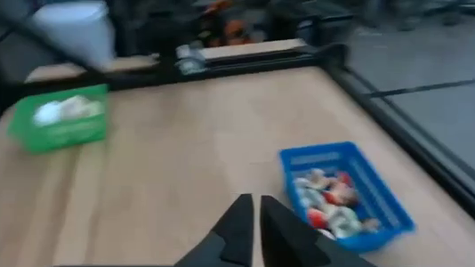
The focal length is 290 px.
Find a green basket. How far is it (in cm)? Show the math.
Pixel: (68, 133)
Opposite edges: (9, 128), (106, 112)
Size in the image = sqrt((106 - 9)^2 + (128 - 112)^2) = 98 px
Physical size: about 15.3 cm
Distance = focal length * physical size / size in the image = 290 * 15.3 / 98 = 45.3 cm
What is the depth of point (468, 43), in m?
2.929
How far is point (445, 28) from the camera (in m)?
3.245
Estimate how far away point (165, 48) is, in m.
0.626
